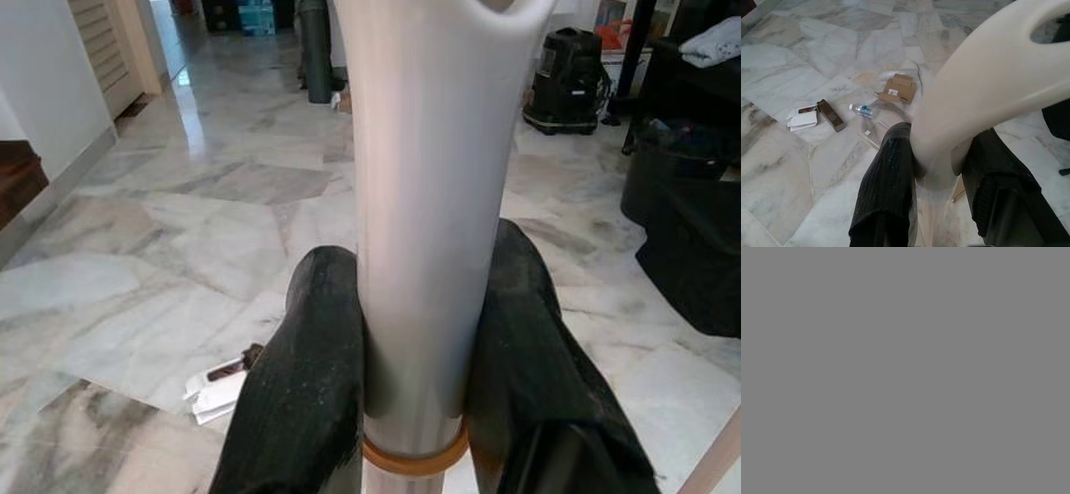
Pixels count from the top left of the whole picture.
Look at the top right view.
**Question:** Looking at this photo, what's the depth of the point at (x=847, y=110)?
1) 980 millimetres
2) 548 millimetres
3) 1752 millimetres
**Answer:** 1

**Question:** I'd like the distance from the camera to the point at (x=796, y=167).
1) 1247 millimetres
2) 818 millimetres
**Answer:** 2

**Question:** Along the viewing direction, how far away is the point at (x=1041, y=86)?
1) 303 millimetres
2) 74 millimetres
3) 190 millimetres
4) 118 millimetres
**Answer:** 2

